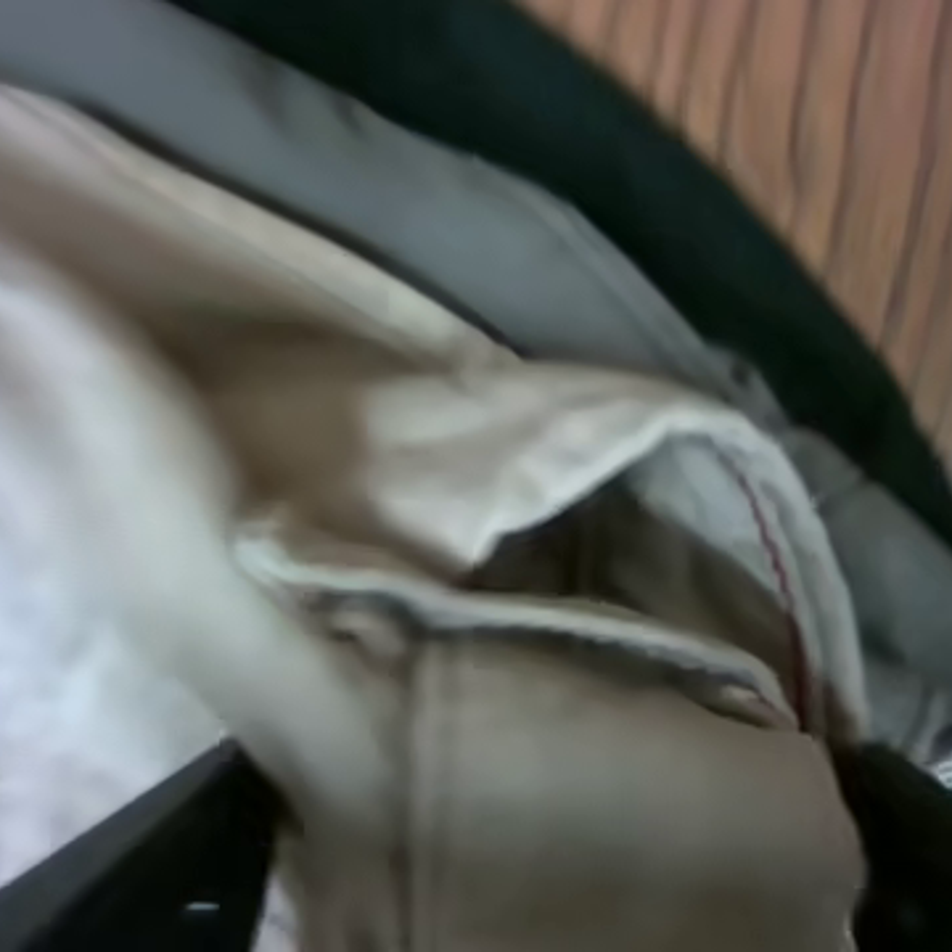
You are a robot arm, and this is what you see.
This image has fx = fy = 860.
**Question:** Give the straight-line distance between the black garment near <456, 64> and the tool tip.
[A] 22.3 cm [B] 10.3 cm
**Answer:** [B] 10.3 cm

